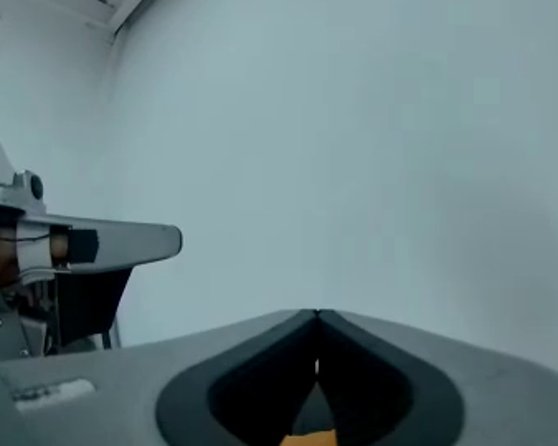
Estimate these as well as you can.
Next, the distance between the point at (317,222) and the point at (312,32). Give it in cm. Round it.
~53cm

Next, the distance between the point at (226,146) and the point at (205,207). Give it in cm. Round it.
~21cm

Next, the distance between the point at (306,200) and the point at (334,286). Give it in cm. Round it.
~21cm

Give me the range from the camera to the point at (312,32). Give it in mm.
~573mm

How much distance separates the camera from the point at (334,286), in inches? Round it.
~22in

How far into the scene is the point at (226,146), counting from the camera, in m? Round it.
~0.76m

